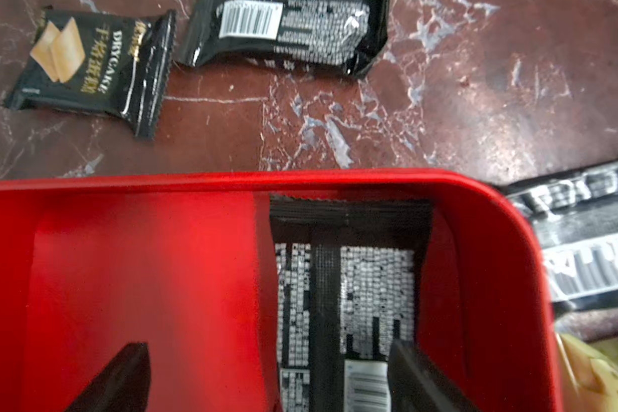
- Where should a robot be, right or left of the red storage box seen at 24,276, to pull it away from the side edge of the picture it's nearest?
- Right.
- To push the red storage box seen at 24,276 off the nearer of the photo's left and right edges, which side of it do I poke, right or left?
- Right.
